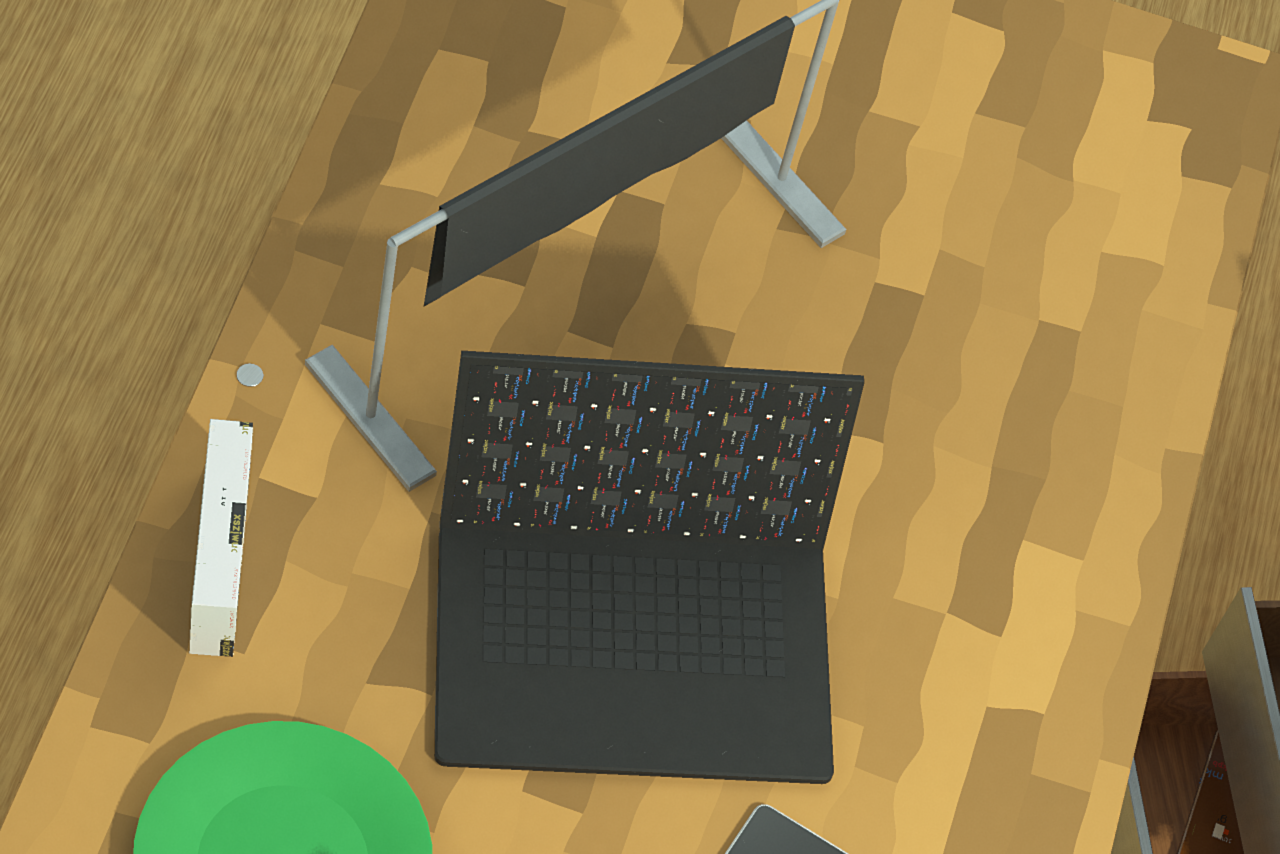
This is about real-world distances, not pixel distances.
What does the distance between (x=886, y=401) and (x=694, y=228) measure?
0.252 m

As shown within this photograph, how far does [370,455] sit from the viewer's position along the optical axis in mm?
2950

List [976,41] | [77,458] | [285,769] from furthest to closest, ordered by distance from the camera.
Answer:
[77,458] > [976,41] > [285,769]

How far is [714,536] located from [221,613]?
45.2 centimetres

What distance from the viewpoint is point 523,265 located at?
10.105 feet

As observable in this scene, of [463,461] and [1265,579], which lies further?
[1265,579]

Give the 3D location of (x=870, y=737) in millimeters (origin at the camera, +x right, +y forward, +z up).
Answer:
(200, 2871, -269)

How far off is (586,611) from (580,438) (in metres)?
0.158

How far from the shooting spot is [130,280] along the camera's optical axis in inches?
147.87

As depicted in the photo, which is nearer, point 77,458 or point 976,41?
point 976,41

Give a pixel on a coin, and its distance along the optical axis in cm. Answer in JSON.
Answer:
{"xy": [250, 375], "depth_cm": 297.4}

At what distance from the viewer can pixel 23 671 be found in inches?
137.13

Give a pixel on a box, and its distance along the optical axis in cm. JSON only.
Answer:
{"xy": [221, 538], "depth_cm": 278.4}

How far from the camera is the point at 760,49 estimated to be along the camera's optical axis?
289.4cm

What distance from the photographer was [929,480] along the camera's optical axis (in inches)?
118.78

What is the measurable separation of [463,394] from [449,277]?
106mm

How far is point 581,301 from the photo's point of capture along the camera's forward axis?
3.068m

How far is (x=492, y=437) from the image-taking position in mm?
2830

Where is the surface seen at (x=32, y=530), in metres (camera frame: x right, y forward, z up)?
(-0.656, 3.572, -0.112)
